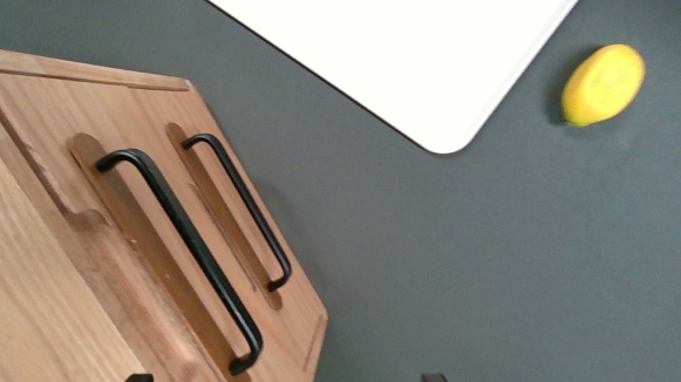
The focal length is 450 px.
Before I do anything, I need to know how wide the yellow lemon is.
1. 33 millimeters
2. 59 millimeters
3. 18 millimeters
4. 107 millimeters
2
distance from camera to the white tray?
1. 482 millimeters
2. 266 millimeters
1
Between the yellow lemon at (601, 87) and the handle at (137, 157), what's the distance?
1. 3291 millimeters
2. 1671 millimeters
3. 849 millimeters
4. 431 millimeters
4
